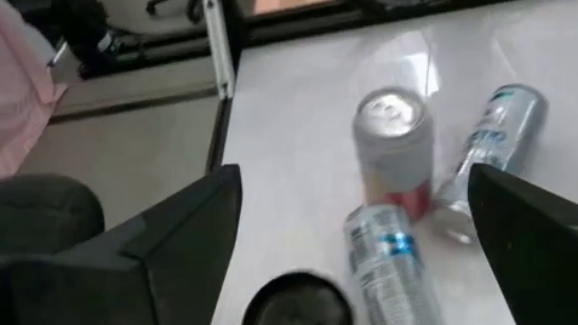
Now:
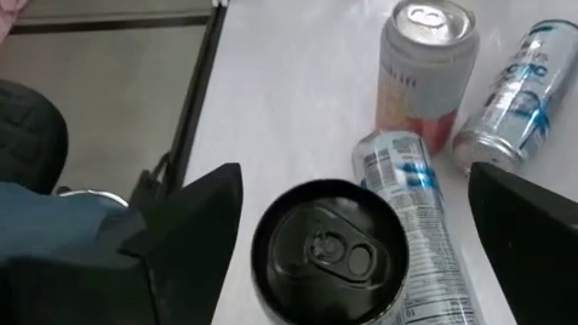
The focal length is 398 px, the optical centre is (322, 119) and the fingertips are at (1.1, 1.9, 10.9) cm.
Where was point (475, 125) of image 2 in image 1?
[445, 193]
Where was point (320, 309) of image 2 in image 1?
out of view
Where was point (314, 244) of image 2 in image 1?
out of view
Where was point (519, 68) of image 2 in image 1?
[481, 135]
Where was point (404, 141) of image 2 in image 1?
[383, 214]
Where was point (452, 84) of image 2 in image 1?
[418, 161]
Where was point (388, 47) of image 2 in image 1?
[355, 140]
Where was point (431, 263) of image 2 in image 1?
[412, 324]
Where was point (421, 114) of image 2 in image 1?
[396, 189]
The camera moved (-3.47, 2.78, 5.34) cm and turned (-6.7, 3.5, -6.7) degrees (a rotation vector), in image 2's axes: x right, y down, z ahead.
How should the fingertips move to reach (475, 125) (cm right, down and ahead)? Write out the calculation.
In image 1: (445, 193)
Lens distortion: small
Without the rotation = (445, 193) rotated by (6.7, -3.5, 6.7) degrees = (411, 157)
Disparity in x = 411 - 475 = -64 px
Pixels from centre = 411 - 322 = 89 px
Depth = (focal length · move right - pixels from centre · move ahead) / disparity = (398 · (-3.47) - 89 · 5.34) / (-64) = (-1381.06 - 475.26) / (-64) = -1856.32 / (-64) = 29.0 cm
Right of the camera = (x - centre x) · depth / focal length = (475 - 322) · 29.0 / 398 = 11.1 cm
Down from the camera = (y - centre y) · depth / focal length = (125 - 119) · 29.0 / 398 = 0.4 cm
From the fingertips = (right, down, depth) - fingertips = (11.1, 0.4, 29.0) - (1.1, 1.9, 10.9) = (10.0, -1.5, 18.1) cm
Between the fingers? no
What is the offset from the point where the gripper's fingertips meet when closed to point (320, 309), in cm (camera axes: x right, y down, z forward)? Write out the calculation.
In image 1: out of view, so can't triangulate
Depth by eye ≈ 12.7 cm
Right of the camera = (x - centre x) · depth / focal length = (320 - 322) · 12.7 / 398 = -0.1 cm
Down from the camera = (y - centre y) · depth / focal length = (309 - 119) · 12.7 / 398 = 6.1 cm
From the fingertips = (right, down, depth) - fingertips = (-0.1, 6.1, 12.7) - (1.1, 1.9, 10.9) = (-1.2, 4.2, 1.8) cm
Between the fingers? no
